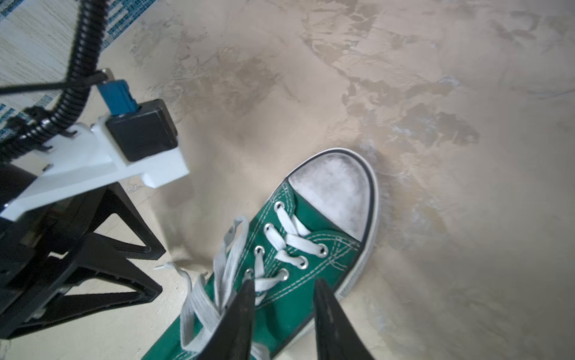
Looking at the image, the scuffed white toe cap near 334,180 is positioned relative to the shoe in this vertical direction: up.
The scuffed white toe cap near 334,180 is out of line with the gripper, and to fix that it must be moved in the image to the left.
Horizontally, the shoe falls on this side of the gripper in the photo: right
